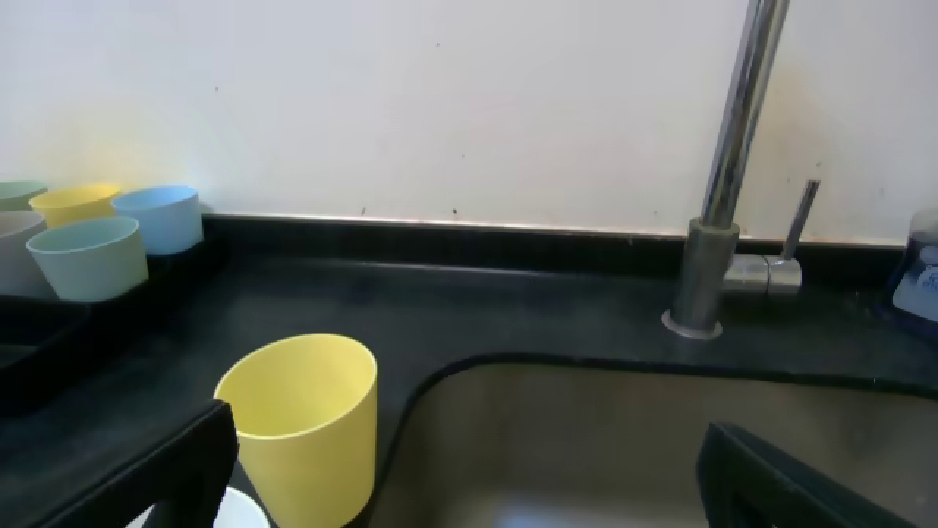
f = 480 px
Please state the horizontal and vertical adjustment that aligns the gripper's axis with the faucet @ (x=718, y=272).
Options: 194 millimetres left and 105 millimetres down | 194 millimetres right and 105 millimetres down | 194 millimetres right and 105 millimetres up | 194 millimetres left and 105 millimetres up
194 millimetres right and 105 millimetres down
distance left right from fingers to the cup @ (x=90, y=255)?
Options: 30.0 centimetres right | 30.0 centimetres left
30.0 centimetres left
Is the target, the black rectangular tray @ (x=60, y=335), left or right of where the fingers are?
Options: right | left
left
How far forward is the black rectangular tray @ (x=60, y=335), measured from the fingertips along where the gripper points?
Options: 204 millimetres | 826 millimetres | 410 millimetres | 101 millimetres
204 millimetres
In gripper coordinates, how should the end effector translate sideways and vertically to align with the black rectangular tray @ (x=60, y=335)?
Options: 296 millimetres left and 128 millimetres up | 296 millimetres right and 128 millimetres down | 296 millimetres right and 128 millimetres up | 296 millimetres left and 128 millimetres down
296 millimetres left and 128 millimetres down
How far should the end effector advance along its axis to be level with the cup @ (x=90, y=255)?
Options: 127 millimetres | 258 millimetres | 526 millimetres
258 millimetres
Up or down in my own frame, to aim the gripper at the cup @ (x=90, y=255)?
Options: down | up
down
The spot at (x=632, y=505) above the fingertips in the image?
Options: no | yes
no
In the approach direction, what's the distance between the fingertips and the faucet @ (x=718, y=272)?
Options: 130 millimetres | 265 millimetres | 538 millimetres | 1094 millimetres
265 millimetres
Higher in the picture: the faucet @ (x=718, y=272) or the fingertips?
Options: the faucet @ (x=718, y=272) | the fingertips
the faucet @ (x=718, y=272)
